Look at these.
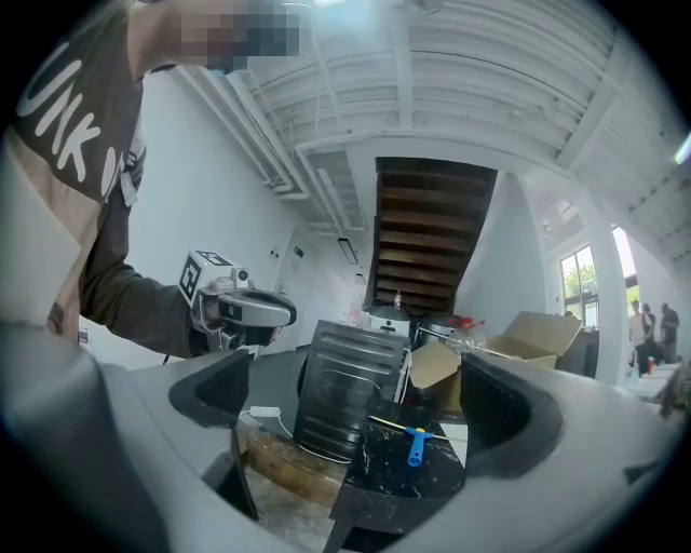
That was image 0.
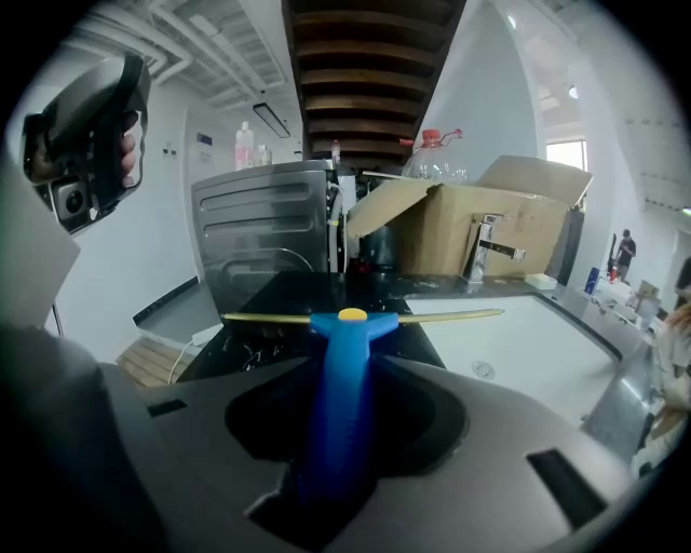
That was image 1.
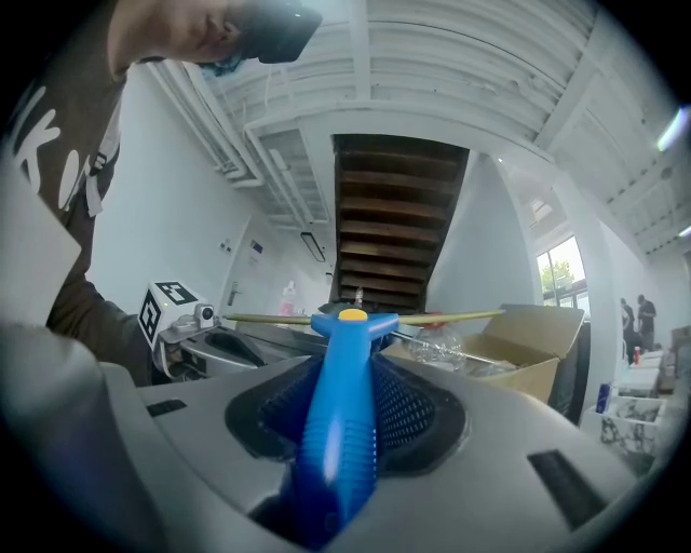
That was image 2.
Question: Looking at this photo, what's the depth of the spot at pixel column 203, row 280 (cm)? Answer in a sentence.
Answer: The camera sees the spot at pixel column 203, row 280 at a depth of 146 centimeters.

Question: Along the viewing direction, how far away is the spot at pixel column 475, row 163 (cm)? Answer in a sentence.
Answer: Relative to the camera, the spot at pixel column 475, row 163 sits at a depth of 115 centimeters.

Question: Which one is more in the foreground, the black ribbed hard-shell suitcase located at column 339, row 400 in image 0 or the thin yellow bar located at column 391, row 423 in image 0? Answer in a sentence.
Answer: Of the thin yellow bar located at column 391, row 423 in image 0 and the black ribbed hard-shell suitcase located at column 339, row 400 in image 0, the one nearer the lens is the thin yellow bar.

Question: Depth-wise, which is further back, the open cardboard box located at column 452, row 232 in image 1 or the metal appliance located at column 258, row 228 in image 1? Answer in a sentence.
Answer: Seen from the camera, of the open cardboard box located at column 452, row 232 in image 1 and the metal appliance located at column 258, row 228 in image 1 the further one is the metal appliance.

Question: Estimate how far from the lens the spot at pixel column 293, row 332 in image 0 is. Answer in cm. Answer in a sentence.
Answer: Measured from the camera, the spot at pixel column 293, row 332 in image 0 is 276 centimeters away.

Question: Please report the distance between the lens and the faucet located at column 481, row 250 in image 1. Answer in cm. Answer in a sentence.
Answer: The faucet located at column 481, row 250 in image 1 appears at a camera distance of 32 centimeters.

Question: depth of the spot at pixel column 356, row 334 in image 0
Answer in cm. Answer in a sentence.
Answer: Along the camera's viewing axis, the spot at pixel column 356, row 334 in image 0 is 85 centimeters out.

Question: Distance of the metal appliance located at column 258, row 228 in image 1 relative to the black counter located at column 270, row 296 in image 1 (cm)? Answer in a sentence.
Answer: Measured point to point, the black counter located at column 270, row 296 in image 1 and the metal appliance located at column 258, row 228 in image 1 are 31 centimeters apart.

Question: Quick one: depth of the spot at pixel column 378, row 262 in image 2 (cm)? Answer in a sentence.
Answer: In camera coordinates, the spot at pixel column 378, row 262 in image 2 has a depth of 220 centimeters.

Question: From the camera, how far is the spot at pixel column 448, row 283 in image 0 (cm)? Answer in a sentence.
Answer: The spot at pixel column 448, row 283 in image 0 has a depth from the camera of 214 centimeters.

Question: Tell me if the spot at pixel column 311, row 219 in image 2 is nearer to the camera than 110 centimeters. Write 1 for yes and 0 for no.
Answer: 0

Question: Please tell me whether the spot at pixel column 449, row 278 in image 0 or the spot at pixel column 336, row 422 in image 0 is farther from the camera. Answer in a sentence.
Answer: Comparing how far the spot at pixel column 449, row 278 in image 0 and the spot at pixel column 336, row 422 in image 0 are from the camera, the farther is the spot at pixel column 449, row 278 in image 0.

